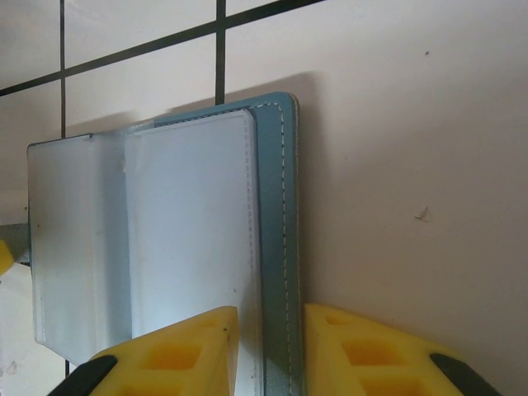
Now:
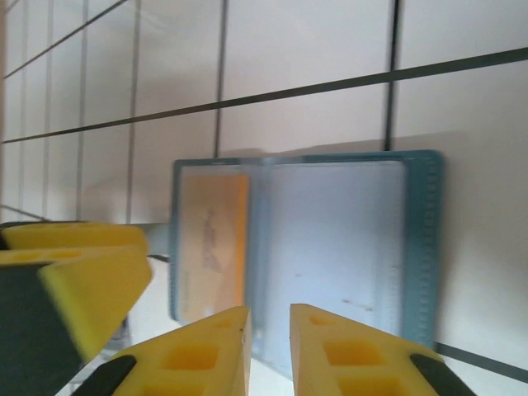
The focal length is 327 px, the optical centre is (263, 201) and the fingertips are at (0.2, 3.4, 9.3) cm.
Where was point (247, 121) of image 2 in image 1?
[91, 91]
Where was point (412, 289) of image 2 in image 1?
[270, 269]
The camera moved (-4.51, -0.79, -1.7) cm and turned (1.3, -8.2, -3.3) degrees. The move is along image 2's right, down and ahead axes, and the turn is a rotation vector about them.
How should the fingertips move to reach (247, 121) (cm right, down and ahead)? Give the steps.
In image 1: (91, 91)
Lens distortion: small
Without the rotation = (91, 91) rotated by (-1.3, 8.2, 3.3) degrees = (154, 98)
Disparity in x = 154 - 247 = -93 px
Pixels from centre = 154 - 263 = -109 px
Depth = (focal length · move right - pixels from centre · move ahead) / disparity = (327 · (-4.51) - (-109) · (-1.7)) / (-93) = (-1474.77 - 185.3) / (-93) = -1660.07 / (-93) = 17.9 cm
Right of the camera = (x - centre x) · depth / focal length = (247 - 263) · 17.9 / 327 = -0.9 cm
Down from the camera = (y - centre y) · depth / focal length = (121 - 201) · 17.9 / 327 = -4.4 cm
From the fingertips = (right, down, depth) - fingertips = (-0.9, -4.4, 17.9) - (0.2, 3.4, 9.3) = (-1.1, -7.8, 8.6) cm
If I closed now, would that point be between the fingertips? no
